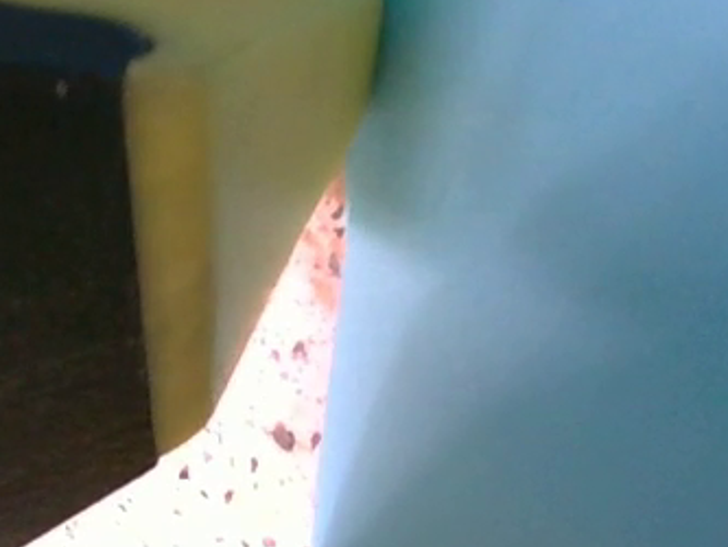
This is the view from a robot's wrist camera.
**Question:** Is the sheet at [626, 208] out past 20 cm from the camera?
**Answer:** no

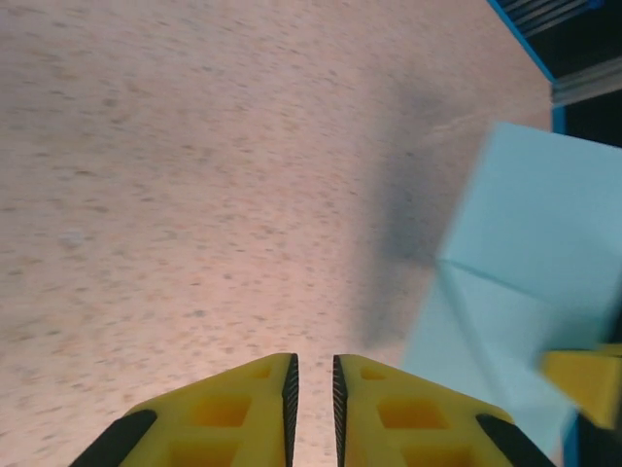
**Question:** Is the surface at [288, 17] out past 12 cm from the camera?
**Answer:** yes

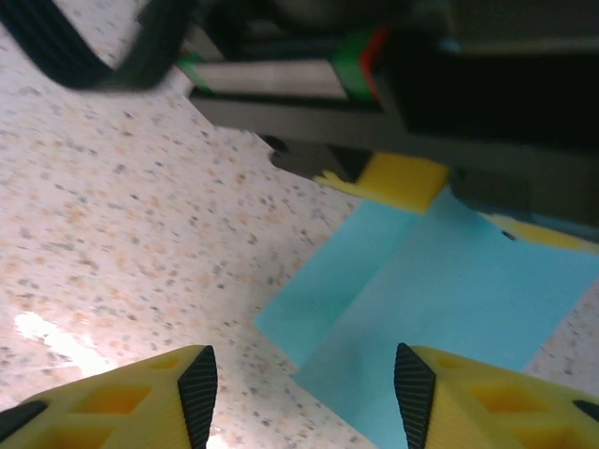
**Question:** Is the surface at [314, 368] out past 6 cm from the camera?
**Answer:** yes

